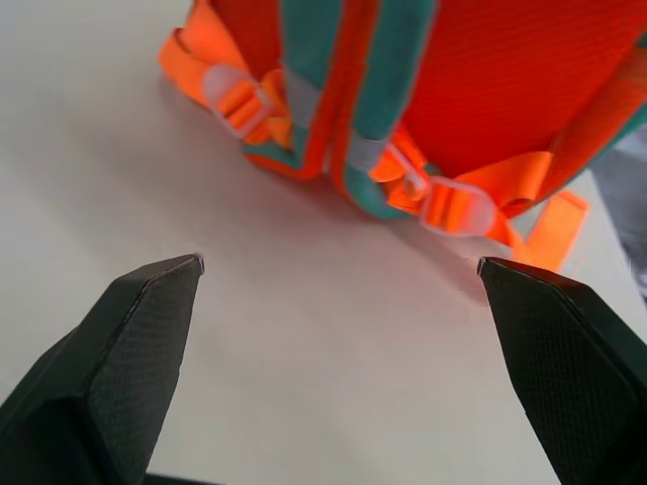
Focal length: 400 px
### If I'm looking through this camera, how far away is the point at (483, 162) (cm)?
19.0 centimetres

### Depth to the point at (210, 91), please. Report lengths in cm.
19.9 centimetres

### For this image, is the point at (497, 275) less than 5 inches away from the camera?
Yes

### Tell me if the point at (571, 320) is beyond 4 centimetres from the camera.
Yes

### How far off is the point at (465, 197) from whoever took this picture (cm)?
18.7 centimetres

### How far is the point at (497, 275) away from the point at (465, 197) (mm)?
101 millimetres

